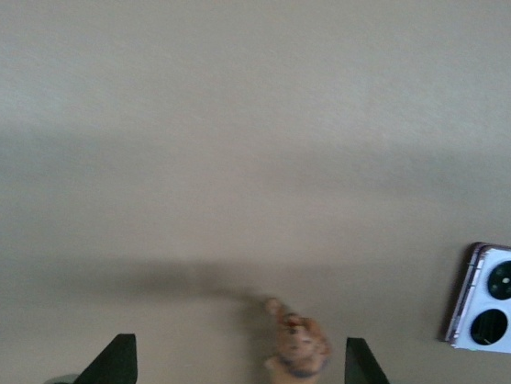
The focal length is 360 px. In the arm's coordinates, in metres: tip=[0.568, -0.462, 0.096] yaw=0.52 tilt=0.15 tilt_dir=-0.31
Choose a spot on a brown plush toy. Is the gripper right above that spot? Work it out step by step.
Brown plush toy: pixel (303, 351)
Spot straight below the gripper: (236, 283)
Error right in the image ≈ 0.034 m
Error up in the image ≈ -0.016 m
Image right, in the arm's axes = (cos(yaw), sin(yaw)) = (cos(0.52), sin(0.52)) = (0.868, 0.497)
Image up, in the arm's axes = (-sin(yaw), cos(yaw)) = (-0.497, 0.868)
Move = error right * image right + error up * image up = 0.034 * (0.868, 0.497) + (-0.016) * (-0.497, 0.868) = (0.037, 0.003) m
New position = tip + move = (0.568, -0.462) + (0.037, 0.003) = (0.605, -0.459) m
Length of the move = sqrt(0.037^2 + 0.003^2) = 0.037 m
Lined up (within 0.02 m)? 0.037 >= 0.02, so no
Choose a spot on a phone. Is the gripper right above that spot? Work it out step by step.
Phone: pixel (505, 305)
Spot straight below the gripper: (236, 283)
Error right in the image ≈ 0.206 m
Error up in the image ≈ -0.025 m
Image right, in the arm's axes = (cos(yaw), sin(yaw)) = (cos(0.52), sin(0.52)) = (0.868, 0.497)
Image up, in the arm's axes = (-sin(yaw), cos(yaw)) = (-0.497, 0.868)
Move = error right * image right + error up * image up = 0.206 * (0.868, 0.497) + (-0.025) * (-0.497, 0.868) = (0.191, 0.081) m
New position = tip + move = (0.568, -0.462) + (0.191, 0.081) = (0.759, -0.381) m
Length of the move = sqrt(0.191^2 + 0.081^2) = 0.207 m
Lined up (within 0.02 m)? 0.207 >= 0.02, so no
